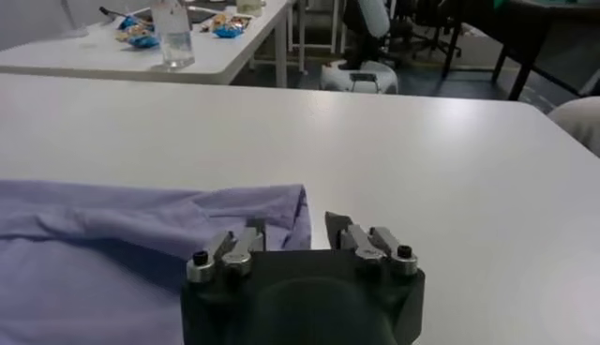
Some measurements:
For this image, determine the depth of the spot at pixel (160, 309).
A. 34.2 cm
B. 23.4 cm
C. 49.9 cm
B.
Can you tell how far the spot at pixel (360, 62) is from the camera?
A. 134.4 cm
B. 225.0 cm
B.
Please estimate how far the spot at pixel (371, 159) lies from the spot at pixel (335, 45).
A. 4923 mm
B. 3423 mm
B.
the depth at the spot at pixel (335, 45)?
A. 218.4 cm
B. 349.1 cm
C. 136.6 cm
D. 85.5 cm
B.
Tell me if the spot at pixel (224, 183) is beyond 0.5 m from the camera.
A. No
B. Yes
A.
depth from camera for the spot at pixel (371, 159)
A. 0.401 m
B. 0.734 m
A.
